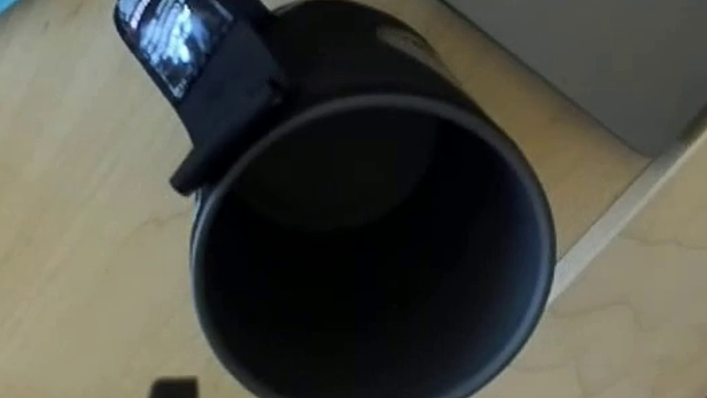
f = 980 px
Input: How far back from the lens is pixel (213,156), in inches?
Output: 10.7 in.
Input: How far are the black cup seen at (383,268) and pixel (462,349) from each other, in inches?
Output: 3.3 in.
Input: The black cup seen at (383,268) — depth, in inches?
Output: 15.4 in.
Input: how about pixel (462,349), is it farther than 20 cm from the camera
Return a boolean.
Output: True
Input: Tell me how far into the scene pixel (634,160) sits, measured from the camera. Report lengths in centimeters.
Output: 46.2 cm.
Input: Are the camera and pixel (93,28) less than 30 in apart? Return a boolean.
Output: True
